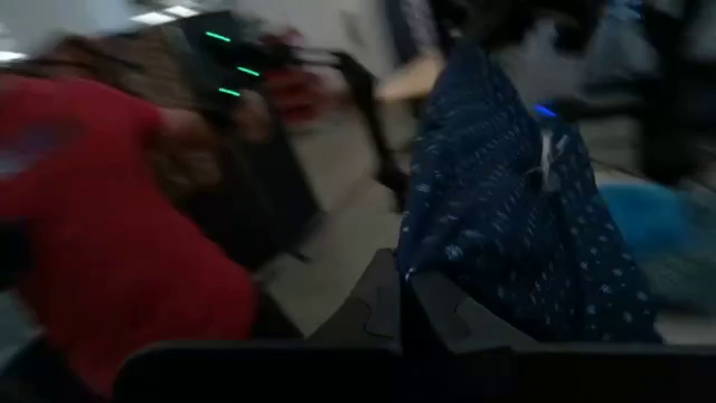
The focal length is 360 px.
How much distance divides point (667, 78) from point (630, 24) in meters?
0.11

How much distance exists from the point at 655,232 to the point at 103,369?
3.144ft

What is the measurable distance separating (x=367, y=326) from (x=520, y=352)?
0.03 metres

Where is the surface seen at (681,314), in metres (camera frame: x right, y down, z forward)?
(0.485, 0.167, 0.539)

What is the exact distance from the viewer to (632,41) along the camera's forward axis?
61.5 cm

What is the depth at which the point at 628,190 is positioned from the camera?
612 millimetres

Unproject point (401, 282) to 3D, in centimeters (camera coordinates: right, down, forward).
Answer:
(1.0, 1.9, 8.5)

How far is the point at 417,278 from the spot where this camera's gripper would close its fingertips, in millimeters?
25

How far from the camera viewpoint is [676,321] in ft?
1.75

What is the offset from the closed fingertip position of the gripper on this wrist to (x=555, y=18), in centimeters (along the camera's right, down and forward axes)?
(19.4, -21.1, 26.5)

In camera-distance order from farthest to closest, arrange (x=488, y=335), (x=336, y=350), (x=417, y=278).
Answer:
(x=417, y=278) → (x=488, y=335) → (x=336, y=350)

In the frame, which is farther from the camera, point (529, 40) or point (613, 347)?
point (529, 40)

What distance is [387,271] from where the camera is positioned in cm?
8.9

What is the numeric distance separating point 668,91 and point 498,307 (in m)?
0.73

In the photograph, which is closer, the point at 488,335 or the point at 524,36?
the point at 488,335

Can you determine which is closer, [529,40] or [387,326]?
[387,326]

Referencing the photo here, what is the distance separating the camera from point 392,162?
1020 mm

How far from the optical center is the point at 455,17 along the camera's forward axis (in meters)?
0.46

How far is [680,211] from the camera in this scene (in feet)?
1.83

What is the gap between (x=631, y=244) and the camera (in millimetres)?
568

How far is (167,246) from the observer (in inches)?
26.48

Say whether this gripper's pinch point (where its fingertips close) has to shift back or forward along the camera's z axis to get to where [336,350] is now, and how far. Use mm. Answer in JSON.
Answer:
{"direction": "back", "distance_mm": 74}

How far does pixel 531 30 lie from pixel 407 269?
1.319ft

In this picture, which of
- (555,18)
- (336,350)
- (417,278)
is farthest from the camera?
(555,18)

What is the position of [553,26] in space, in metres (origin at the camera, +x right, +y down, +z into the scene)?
(0.207, -0.188, 0.382)
